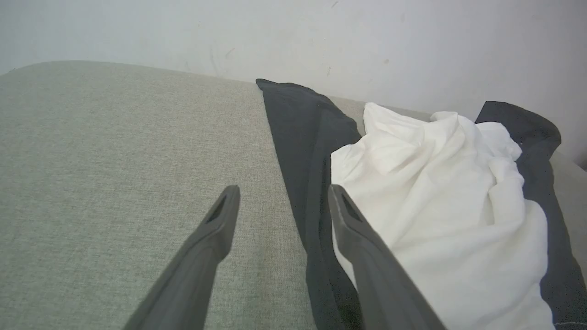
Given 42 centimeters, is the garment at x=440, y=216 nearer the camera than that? Yep.
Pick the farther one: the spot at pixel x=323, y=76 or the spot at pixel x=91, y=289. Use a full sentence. Ranking the spot at pixel x=323, y=76 and the spot at pixel x=91, y=289 by depth, the farther comes out as the spot at pixel x=323, y=76.
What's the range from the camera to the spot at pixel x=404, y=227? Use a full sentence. Relative to the camera, the spot at pixel x=404, y=227 sits at a depth of 17.5 centimeters.
